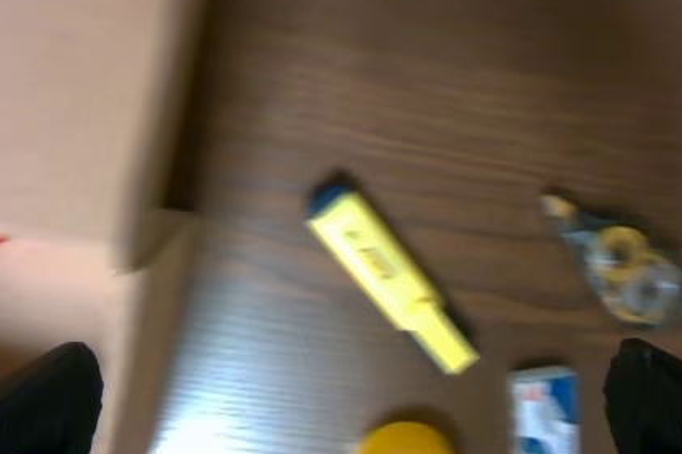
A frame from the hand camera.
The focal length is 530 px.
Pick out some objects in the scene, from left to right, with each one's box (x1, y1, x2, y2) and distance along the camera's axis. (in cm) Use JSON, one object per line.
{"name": "yellow highlighter", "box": [308, 184, 479, 374], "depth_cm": 25.5}
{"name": "yellow tape roll", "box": [589, 226, 649, 285], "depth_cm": 27.1}

